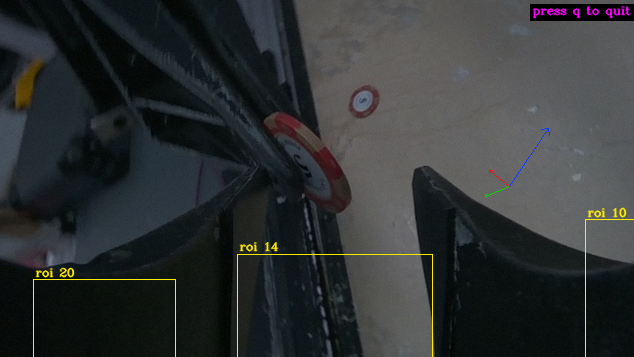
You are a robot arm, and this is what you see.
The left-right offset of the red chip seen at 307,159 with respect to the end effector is 1 centimeter left.
